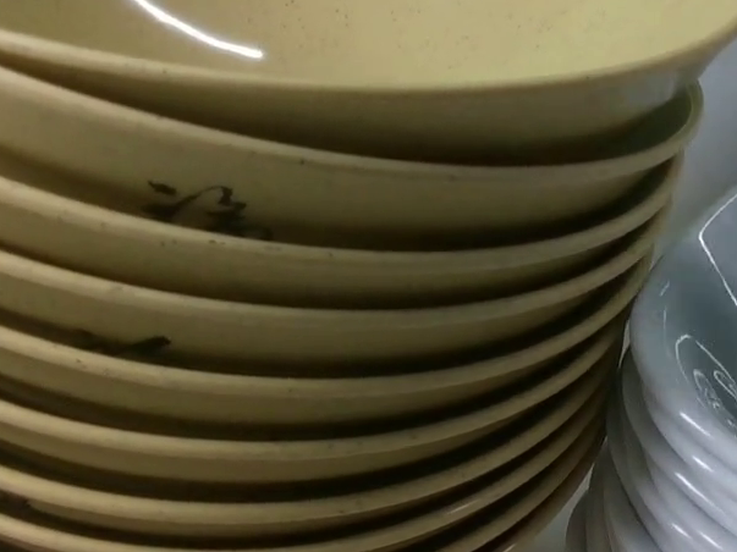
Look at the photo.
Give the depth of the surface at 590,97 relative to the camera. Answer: 19.8 cm
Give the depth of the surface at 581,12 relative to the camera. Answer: 32.0 cm
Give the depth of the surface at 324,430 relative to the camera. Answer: 22.2 cm
